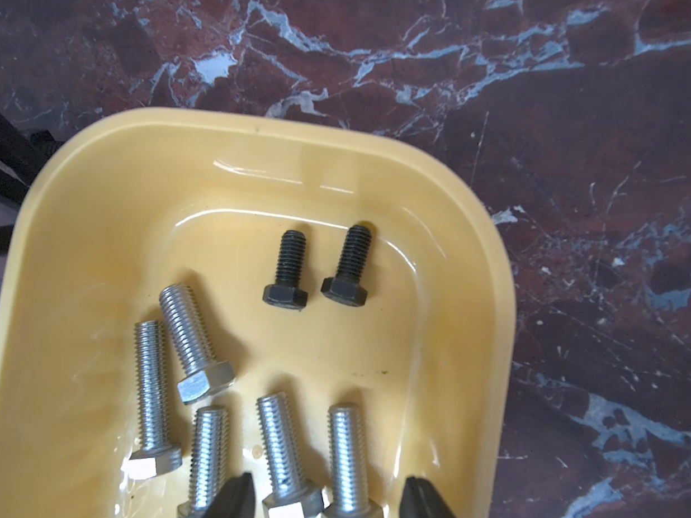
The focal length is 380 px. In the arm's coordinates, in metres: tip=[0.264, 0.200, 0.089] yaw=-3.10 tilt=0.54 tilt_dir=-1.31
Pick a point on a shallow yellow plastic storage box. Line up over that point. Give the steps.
Shallow yellow plastic storage box: at (171, 195)
Where the gripper would land: (347, 415)
Error right in the image: about -0.079 m
Error up in the image: about 0.089 m
Image right, in the arm's axes = (cos(yaw), sin(yaw)) = (cos(-3.10), sin(-3.10)) = (-0.999, -0.042)
Image up, in the arm's axes = (-sin(yaw), cos(yaw)) = (0.042, -0.999)
Move = error right * image right + error up * image up = -0.079 * (-0.999, -0.042) + 0.089 * (0.042, -0.999) = (0.083, -0.086) m
New position = tip + move = (0.264, 0.200) + (0.083, -0.086) = (0.347, 0.114) m
Distance to move = sqrt(0.083^2 + (-0.086)^2) = 0.120 m
Lined up before moving (within 0.02 m)? 0.120 >= 0.02, so no
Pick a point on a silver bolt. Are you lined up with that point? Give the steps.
Silver bolt: at (209, 375)
Where the gripper would land: (347, 415)
Error right in the image: about -0.057 m
Error up in the image: about 0.015 m
Image right, in the arm's axes = (cos(yaw), sin(yaw)) = (cos(-3.10), sin(-3.10)) = (-0.999, -0.042)
Image up, in the arm's axes = (-sin(yaw), cos(yaw)) = (0.042, -0.999)
Move = error right * image right + error up * image up = -0.057 * (-0.999, -0.042) + 0.015 * (0.042, -0.999) = (0.058, -0.013) m
New position = tip + move = (0.264, 0.200) + (0.058, -0.013) = (0.322, 0.187) m
Distance to move = sqrt(0.058^2 + (-0.013)^2) = 0.059 m
Lined up (within 0.02 m)? 0.059 >= 0.02, so no
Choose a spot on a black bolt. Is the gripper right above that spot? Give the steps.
Black bolt: at (283, 293)
Where the gripper would land: (347, 415)
Error right in the image: about -0.027 m
Error up in the image: about 0.048 m
Image right, in the arm's axes = (cos(yaw), sin(yaw)) = (cos(-3.10), sin(-3.10)) = (-0.999, -0.042)
Image up, in the arm's axes = (-sin(yaw), cos(yaw)) = (0.042, -0.999)
Move = error right * image right + error up * image up = -0.027 * (-0.999, -0.042) + 0.048 * (0.042, -0.999) = (0.029, -0.047) m
New position = tip + move = (0.264, 0.200) + (0.029, -0.047) = (0.293, 0.153) m
Distance to move = sqrt(0.029^2 + (-0.047)^2) = 0.055 m
Lined up (within 0.02 m)? 0.055 >= 0.02, so no
